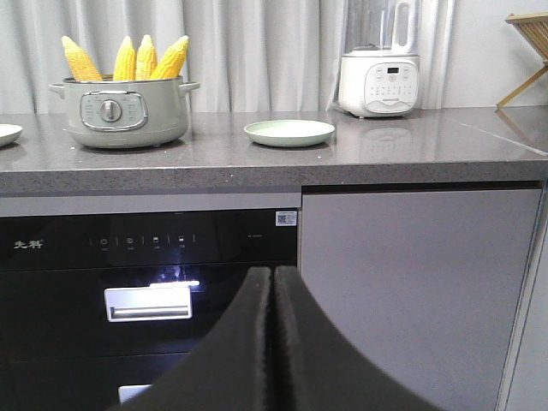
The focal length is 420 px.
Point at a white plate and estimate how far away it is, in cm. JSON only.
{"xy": [10, 132], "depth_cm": 88.4}
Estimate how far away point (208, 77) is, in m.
1.312
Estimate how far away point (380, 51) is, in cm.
114.0
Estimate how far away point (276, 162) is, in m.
0.766
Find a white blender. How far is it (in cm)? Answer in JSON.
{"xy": [379, 63], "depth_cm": 111.3}
